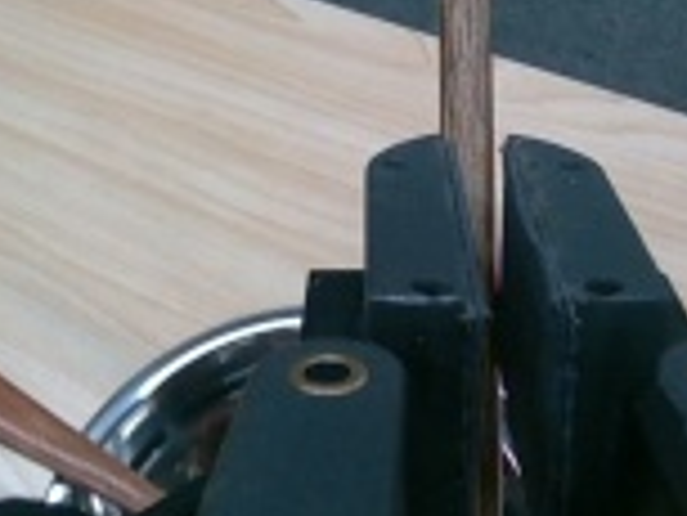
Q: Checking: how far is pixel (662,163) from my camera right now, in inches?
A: 14.9in.
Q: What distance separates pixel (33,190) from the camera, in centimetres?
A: 39.7cm.
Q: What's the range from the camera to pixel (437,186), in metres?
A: 0.094m.
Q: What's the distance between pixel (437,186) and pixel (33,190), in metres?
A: 0.332m.
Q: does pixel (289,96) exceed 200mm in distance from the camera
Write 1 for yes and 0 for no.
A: 1
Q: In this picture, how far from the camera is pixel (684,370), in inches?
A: 2.8in.
